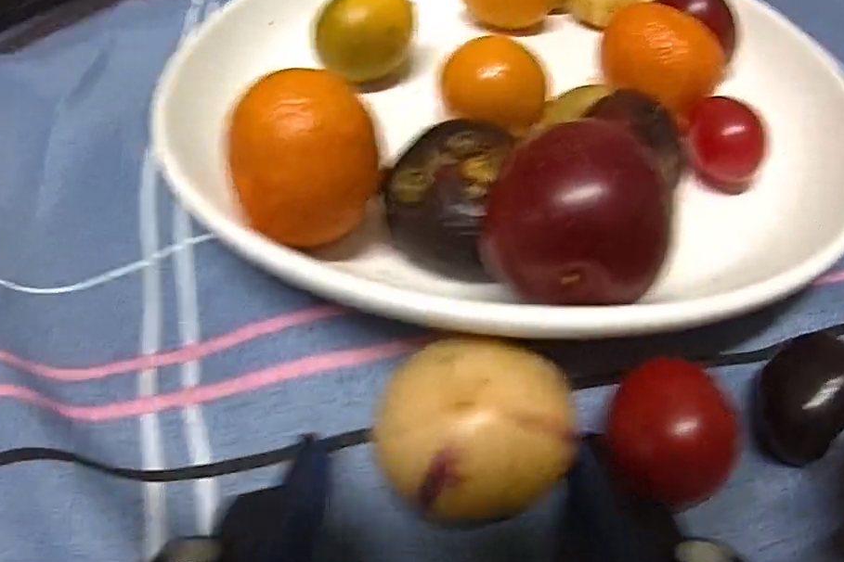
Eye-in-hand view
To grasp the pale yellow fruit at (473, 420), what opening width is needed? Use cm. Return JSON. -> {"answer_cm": 4.0}
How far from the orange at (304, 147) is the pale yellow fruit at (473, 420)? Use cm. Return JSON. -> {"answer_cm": 6.9}
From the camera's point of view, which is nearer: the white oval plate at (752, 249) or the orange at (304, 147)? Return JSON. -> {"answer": "orange"}
